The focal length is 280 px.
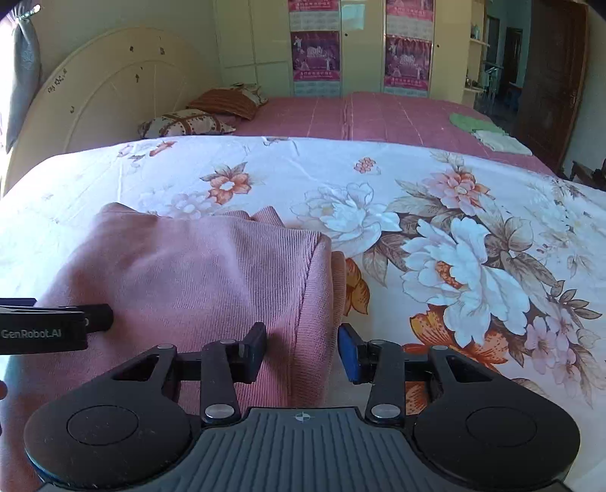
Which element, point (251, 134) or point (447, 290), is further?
point (251, 134)

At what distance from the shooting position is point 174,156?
14.83 inches

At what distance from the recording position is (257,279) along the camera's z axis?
0.582 feet

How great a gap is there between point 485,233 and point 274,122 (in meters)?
1.322

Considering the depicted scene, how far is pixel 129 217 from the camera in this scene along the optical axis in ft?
0.730

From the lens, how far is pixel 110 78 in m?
0.795

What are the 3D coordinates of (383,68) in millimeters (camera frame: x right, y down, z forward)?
(643, -1552, 1824)

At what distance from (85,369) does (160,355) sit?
9.0 centimetres

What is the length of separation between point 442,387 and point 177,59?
1877 mm

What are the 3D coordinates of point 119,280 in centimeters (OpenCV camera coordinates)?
(-12.2, 1.2, 16.0)

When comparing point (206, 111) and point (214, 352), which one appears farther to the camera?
point (206, 111)

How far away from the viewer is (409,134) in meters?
1.032

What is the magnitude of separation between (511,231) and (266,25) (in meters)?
2.350

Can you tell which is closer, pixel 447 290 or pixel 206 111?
pixel 447 290

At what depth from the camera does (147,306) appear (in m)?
0.152

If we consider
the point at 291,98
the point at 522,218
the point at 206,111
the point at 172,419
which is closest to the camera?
the point at 172,419

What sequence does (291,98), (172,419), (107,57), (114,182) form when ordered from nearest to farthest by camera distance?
(172,419) → (114,182) → (107,57) → (291,98)

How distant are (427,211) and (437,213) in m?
0.011

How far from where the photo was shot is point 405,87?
1.907m

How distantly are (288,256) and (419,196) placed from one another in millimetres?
189

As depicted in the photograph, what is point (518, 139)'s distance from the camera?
7.814ft

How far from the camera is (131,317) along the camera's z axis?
0.478 feet

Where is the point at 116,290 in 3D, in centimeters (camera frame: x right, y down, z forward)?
(-12.0, 1.9, 15.4)
